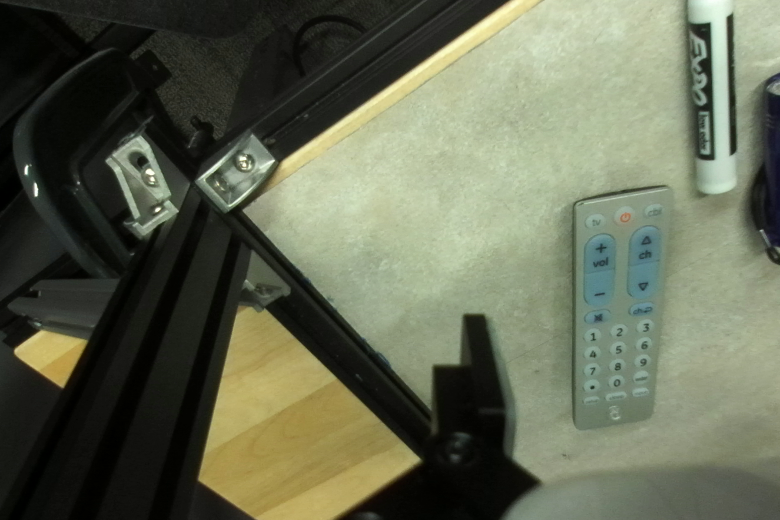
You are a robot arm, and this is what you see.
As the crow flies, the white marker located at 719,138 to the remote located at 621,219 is 5.5cm.
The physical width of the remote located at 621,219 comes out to 4.8cm.
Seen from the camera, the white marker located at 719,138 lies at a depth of 28.8cm.
